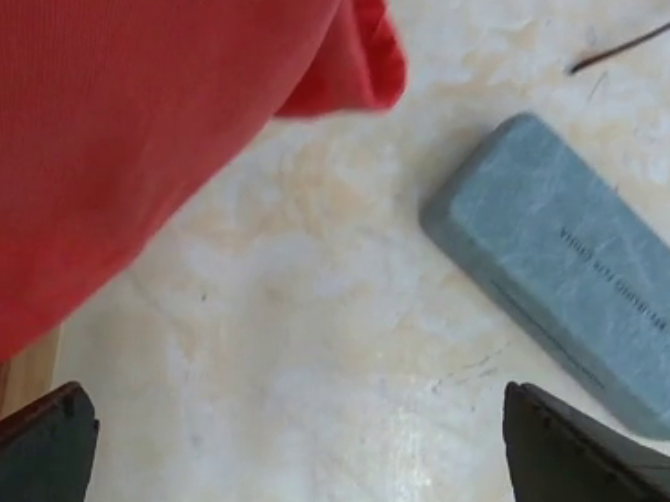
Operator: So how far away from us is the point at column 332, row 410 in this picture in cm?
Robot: 31.1
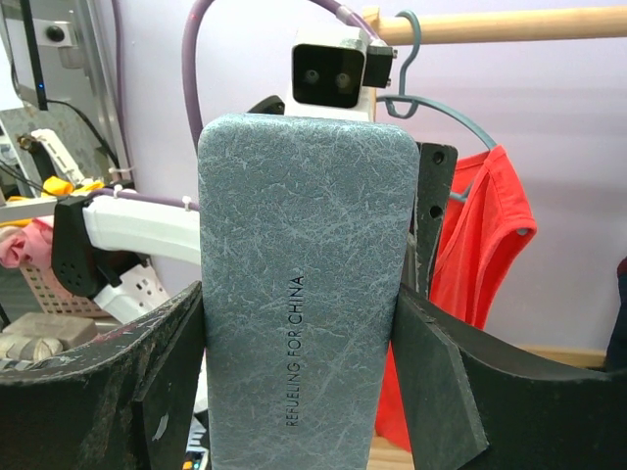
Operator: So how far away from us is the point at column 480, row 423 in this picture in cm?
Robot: 7.4
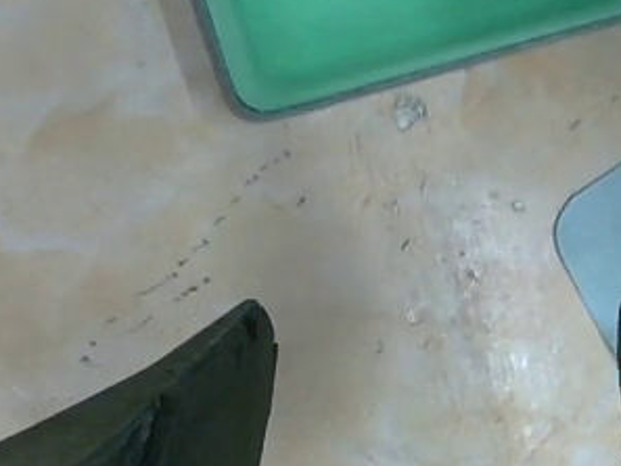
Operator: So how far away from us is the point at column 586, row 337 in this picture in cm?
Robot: 21.8
